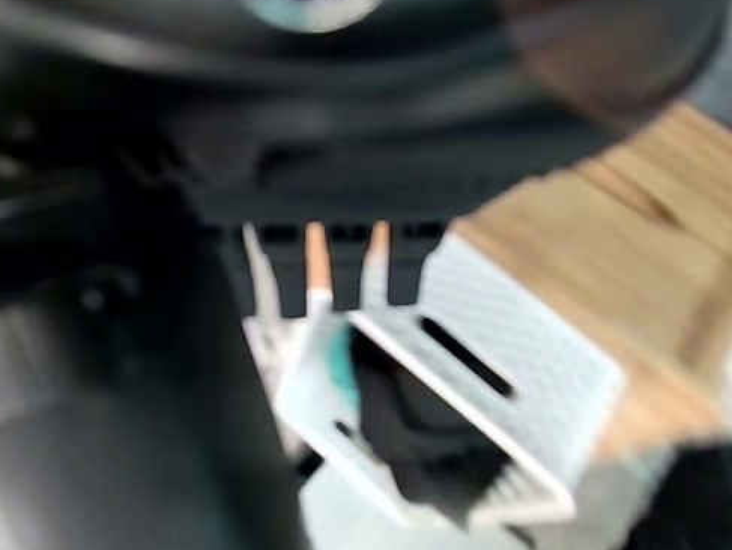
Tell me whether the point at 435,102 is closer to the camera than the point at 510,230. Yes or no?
Yes.

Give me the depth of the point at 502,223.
43.8 centimetres.

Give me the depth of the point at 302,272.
16.5 centimetres.

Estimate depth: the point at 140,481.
6.3 centimetres.

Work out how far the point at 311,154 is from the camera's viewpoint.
6.5 centimetres.

